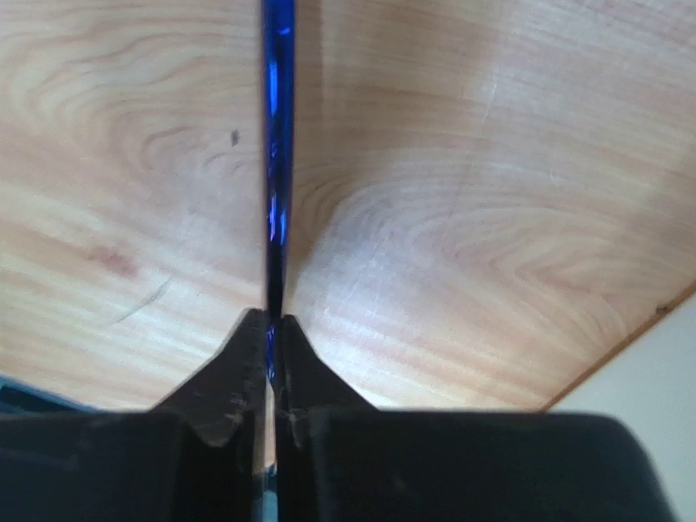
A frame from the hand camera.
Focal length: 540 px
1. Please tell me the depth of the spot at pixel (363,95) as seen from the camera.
Approximately 11 centimeters
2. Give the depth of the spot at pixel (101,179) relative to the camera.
Approximately 14 centimeters
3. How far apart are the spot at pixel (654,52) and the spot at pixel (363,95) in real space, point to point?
Approximately 5 centimeters
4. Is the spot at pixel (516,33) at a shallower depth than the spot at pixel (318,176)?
Yep
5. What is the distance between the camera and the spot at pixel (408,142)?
Approximately 12 centimeters
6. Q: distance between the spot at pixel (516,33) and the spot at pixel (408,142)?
Approximately 3 centimeters
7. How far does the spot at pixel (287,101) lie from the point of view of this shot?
Approximately 11 centimeters
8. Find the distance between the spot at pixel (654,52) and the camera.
Approximately 10 centimeters
